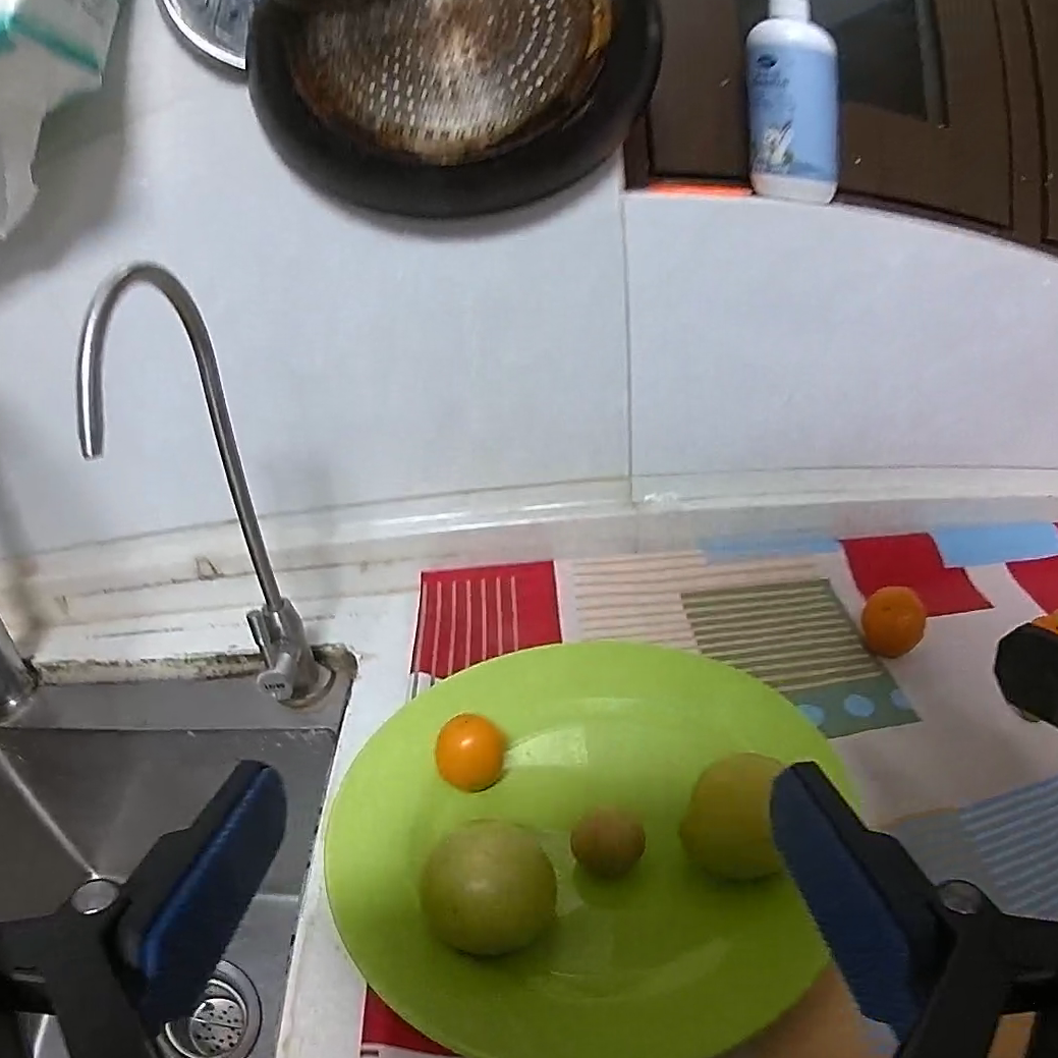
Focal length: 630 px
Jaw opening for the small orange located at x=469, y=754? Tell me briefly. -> Somewhere near 1.2 inches.
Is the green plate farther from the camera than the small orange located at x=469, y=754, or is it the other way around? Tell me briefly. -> It's the small orange.
